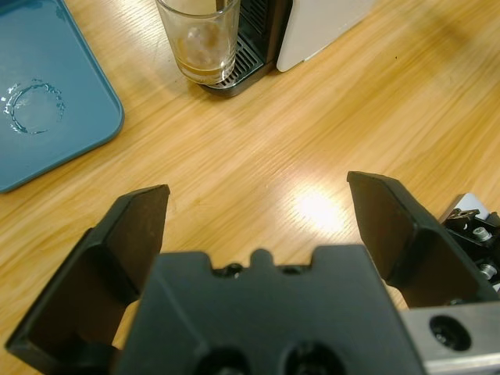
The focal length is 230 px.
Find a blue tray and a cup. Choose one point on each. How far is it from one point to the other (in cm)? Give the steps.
Blue tray: pixel (61, 109), depth ≈ 25.1 cm
Cup: pixel (200, 26), depth ≈ 18.5 cm
Difference across the image ≈ 17.3 cm
Depth difference = 25.1 - 18.5 = 6.6 cm
Total distance = √(difference across the image² + depth difference²) = √(17.3² + 6.6²) = 18.5 cm
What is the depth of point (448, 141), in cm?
31.6
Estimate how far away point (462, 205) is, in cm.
29.2
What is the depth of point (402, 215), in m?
0.079
